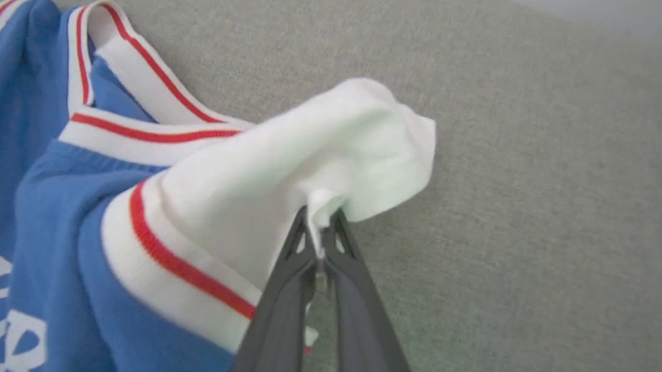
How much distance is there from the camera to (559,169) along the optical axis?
167 mm

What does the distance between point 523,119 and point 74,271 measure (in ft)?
0.725

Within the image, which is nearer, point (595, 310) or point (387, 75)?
point (595, 310)

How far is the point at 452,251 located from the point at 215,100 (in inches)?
5.99

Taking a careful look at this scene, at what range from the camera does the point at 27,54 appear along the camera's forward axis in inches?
6.36

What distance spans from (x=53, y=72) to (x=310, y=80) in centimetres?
15.0

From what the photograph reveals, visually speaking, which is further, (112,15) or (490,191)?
(112,15)

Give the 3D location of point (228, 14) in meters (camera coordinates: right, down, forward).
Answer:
(-0.073, -0.122, 0.206)

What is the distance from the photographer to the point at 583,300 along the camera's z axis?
141mm

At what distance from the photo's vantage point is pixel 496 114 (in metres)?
0.179

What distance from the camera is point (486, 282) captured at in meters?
0.141

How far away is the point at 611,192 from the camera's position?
0.537 ft

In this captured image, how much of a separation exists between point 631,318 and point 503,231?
69 mm

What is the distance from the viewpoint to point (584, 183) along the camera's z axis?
0.539ft

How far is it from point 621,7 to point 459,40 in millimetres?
244

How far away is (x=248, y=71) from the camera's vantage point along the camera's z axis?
18.3cm

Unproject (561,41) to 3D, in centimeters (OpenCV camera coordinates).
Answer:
(16.6, -10.5, 21.3)

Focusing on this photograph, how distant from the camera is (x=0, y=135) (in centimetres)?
14.2

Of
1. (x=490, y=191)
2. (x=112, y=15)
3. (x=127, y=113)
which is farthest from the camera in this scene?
(x=112, y=15)

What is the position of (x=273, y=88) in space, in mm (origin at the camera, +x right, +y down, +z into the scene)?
(-35, -59, 178)

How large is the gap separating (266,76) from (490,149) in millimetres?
137

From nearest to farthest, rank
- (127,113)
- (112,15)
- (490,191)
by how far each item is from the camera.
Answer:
(127,113) < (490,191) < (112,15)

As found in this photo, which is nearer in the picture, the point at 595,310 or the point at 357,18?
the point at 595,310
